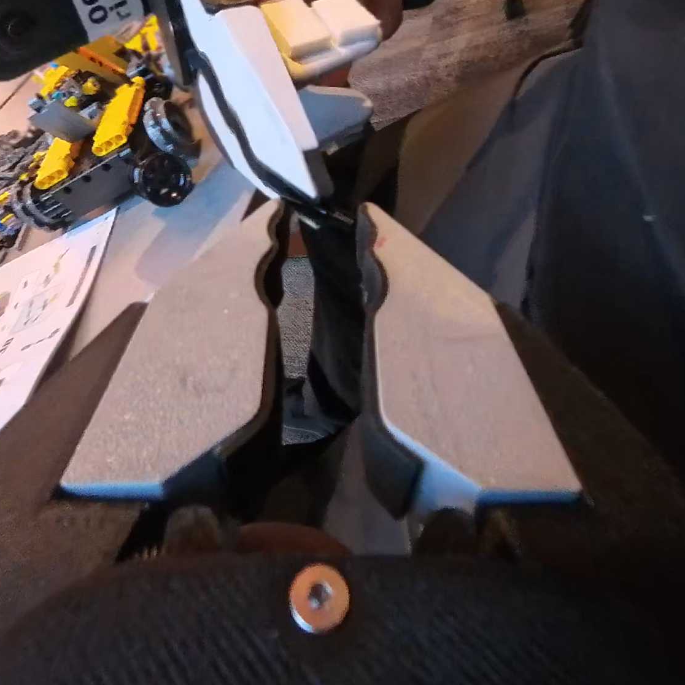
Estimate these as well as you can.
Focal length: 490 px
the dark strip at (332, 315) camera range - 31.2 cm.
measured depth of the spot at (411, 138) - 37.0 cm.
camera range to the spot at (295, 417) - 70.7 cm.
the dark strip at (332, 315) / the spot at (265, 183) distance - 16.6 cm.
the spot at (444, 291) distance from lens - 9.8 cm.
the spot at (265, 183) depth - 15.0 cm.
